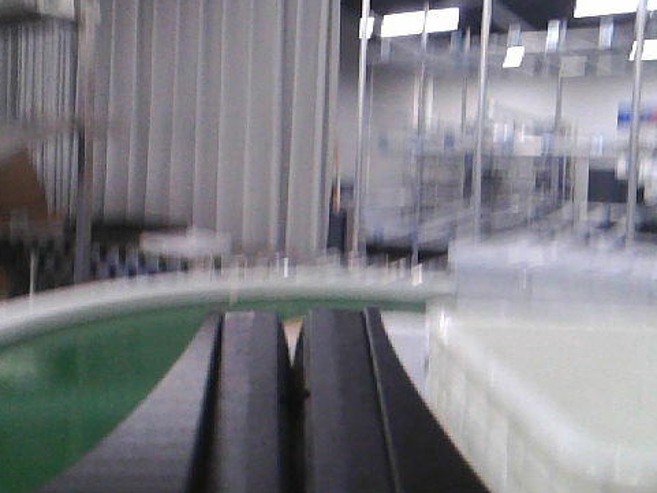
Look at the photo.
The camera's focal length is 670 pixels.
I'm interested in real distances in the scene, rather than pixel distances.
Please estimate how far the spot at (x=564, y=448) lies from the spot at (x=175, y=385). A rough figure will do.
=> 27 cm
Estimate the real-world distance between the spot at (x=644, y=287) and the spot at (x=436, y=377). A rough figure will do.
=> 96 cm
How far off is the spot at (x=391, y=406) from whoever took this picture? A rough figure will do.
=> 9 cm
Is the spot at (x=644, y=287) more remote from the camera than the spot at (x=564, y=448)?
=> Yes
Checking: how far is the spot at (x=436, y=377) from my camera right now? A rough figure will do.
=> 55 cm
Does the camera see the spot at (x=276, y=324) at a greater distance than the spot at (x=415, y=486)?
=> Yes
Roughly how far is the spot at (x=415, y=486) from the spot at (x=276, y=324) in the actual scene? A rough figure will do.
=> 4 cm
